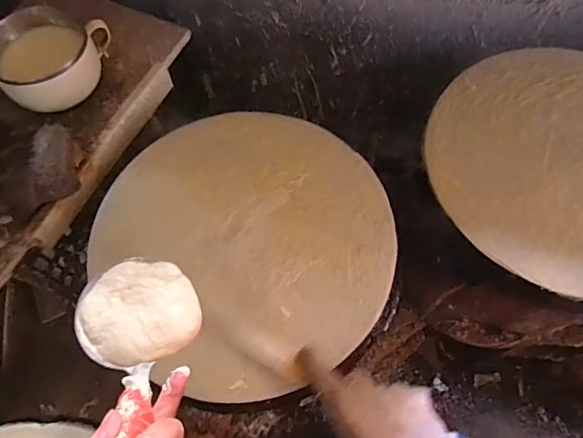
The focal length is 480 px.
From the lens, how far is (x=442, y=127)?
680 millimetres

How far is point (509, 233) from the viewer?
614mm

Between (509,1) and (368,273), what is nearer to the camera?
(368,273)

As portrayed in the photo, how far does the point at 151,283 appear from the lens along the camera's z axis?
428 mm

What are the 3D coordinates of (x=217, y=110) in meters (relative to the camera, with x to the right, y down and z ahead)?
(-0.172, -0.252, 1.108)

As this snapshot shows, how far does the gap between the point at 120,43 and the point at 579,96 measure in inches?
28.35

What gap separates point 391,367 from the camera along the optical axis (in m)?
1.06

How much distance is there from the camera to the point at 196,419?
0.89 meters

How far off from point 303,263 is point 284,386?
14.6 centimetres

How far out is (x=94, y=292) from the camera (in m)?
0.43

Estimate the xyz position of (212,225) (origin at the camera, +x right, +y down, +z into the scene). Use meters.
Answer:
(-0.103, 0.009, 0.616)

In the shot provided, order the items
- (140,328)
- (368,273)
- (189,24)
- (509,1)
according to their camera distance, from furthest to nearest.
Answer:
1. (189,24)
2. (509,1)
3. (368,273)
4. (140,328)

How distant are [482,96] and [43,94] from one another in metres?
0.64

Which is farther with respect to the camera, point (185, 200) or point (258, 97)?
point (258, 97)

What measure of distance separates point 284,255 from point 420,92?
62.2 cm

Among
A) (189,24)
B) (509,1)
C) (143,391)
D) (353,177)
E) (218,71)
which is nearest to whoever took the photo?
(143,391)

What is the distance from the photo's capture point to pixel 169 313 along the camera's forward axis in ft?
1.34

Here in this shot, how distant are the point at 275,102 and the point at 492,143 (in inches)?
22.72

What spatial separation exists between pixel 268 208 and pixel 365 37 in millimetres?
485

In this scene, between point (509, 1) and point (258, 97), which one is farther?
point (258, 97)

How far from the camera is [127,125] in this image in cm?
72.7

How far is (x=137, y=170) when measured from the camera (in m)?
0.67

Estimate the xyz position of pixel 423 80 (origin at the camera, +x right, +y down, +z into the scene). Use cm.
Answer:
(28.2, -29.4, 101.4)
